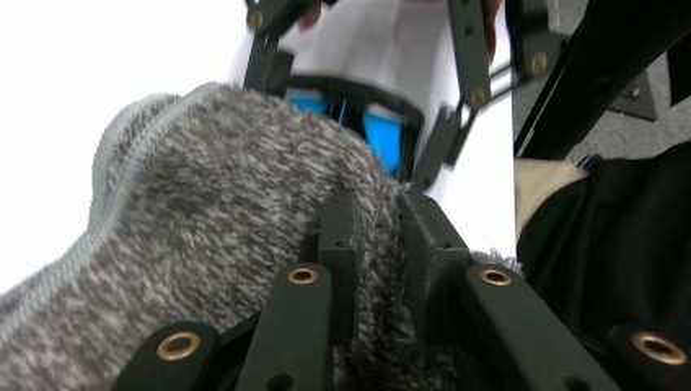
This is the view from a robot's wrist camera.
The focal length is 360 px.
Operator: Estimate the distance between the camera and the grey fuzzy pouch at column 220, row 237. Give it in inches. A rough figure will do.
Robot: 4
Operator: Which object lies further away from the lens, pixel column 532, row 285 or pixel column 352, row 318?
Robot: pixel column 532, row 285
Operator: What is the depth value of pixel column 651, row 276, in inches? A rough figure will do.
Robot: 8
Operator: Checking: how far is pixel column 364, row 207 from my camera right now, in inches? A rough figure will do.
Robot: 4
